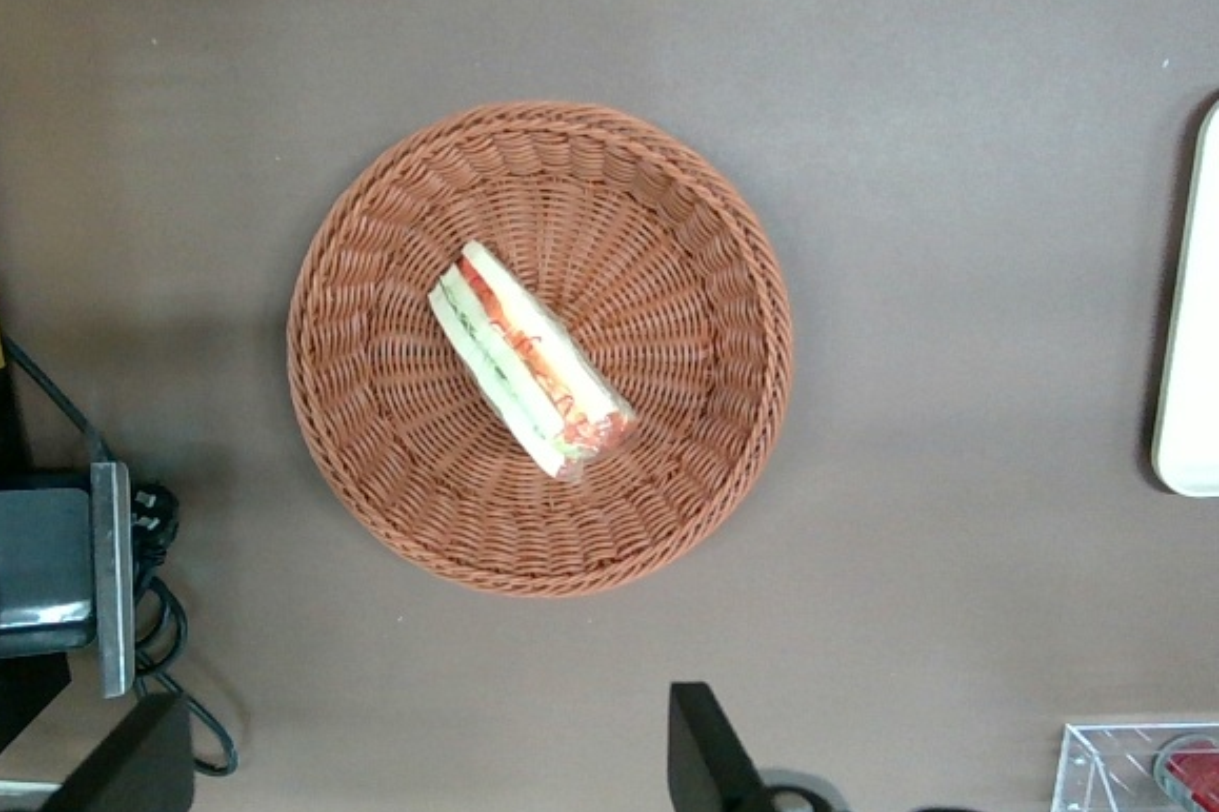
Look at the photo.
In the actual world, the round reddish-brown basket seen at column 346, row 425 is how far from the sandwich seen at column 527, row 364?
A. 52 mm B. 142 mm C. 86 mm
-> B
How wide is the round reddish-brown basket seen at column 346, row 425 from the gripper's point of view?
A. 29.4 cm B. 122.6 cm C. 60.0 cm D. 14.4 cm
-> A
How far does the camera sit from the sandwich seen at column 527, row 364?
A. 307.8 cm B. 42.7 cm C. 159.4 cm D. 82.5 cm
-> B
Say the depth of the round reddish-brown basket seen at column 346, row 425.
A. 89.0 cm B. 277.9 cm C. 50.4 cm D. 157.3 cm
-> C
